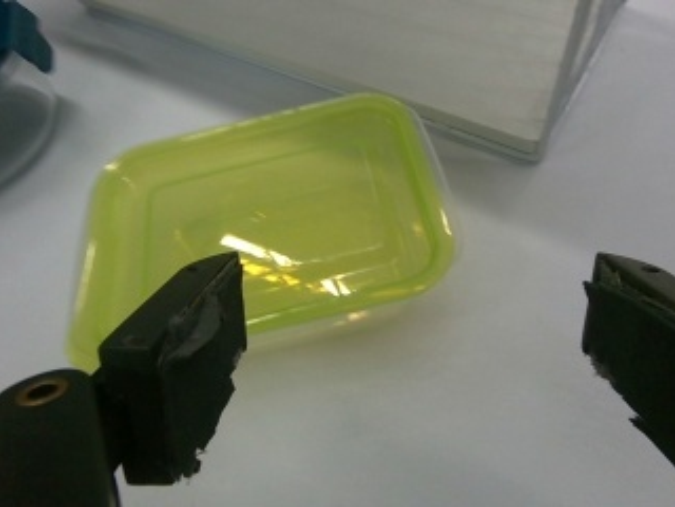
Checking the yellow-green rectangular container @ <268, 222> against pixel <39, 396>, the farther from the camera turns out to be the yellow-green rectangular container @ <268, 222>.
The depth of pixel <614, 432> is 7 inches.
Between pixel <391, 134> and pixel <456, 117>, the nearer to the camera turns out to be pixel <391, 134>.
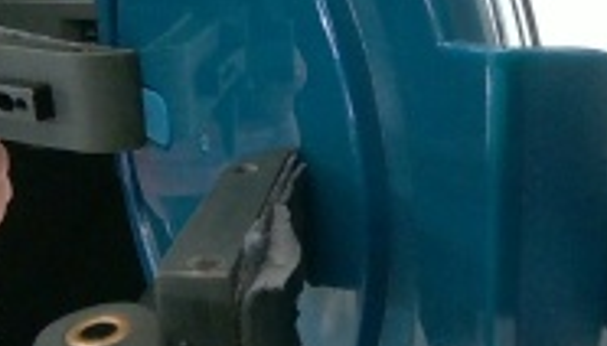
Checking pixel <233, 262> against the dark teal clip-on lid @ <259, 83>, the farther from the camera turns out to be the dark teal clip-on lid @ <259, 83>.
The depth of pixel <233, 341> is 3 inches.
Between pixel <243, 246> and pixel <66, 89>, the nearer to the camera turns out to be pixel <243, 246>.
